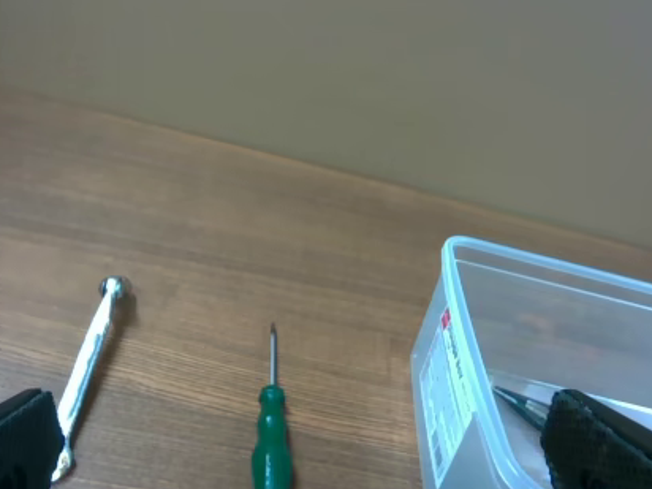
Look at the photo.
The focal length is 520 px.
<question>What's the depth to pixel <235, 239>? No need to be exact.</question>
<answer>The distance from the camera to pixel <235, 239> comes out to 44 centimeters.</answer>
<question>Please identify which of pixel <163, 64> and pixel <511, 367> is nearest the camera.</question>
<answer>Of pixel <163, 64> and pixel <511, 367>, nearest the camera position is pixel <511, 367>.</answer>
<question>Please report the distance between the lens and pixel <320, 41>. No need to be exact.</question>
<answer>From the viewpoint of this photo, pixel <320, 41> is 54 centimeters away.</answer>
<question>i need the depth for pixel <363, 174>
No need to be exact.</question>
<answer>The camera is separated from pixel <363, 174> by 62 centimeters.</answer>
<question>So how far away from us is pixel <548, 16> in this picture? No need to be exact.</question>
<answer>The photo places pixel <548, 16> at a depth of 52 centimeters.</answer>
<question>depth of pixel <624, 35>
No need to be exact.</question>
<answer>In this image, the depth of pixel <624, 35> is roughly 53 centimeters.</answer>
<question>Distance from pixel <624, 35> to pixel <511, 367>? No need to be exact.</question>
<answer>Taking depth into account, pixel <511, 367> and pixel <624, 35> are 38 centimeters apart.</answer>
